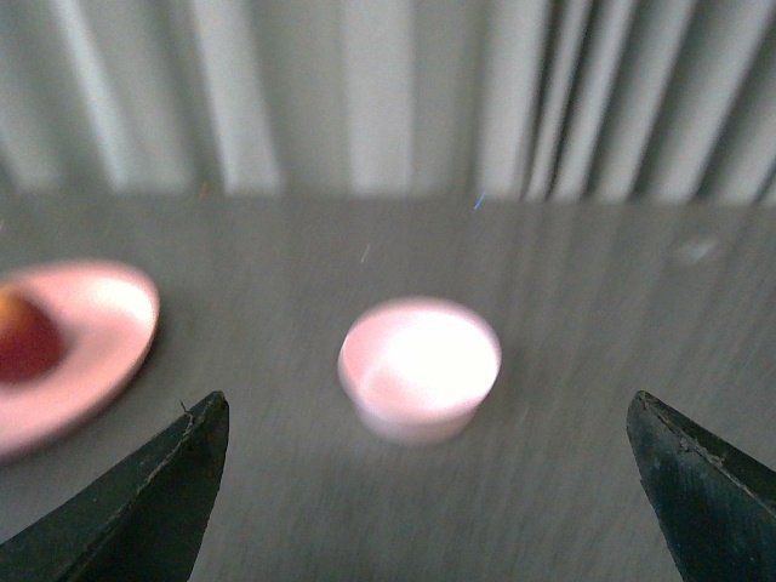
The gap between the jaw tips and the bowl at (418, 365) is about 32 cm.
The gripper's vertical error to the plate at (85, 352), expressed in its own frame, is 19 cm down.
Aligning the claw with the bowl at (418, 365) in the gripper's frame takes 2 cm right and 19 cm down.
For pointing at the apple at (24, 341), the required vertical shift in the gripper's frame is down.
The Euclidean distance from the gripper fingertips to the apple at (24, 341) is 40 cm.
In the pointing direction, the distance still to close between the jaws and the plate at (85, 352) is 27 cm.
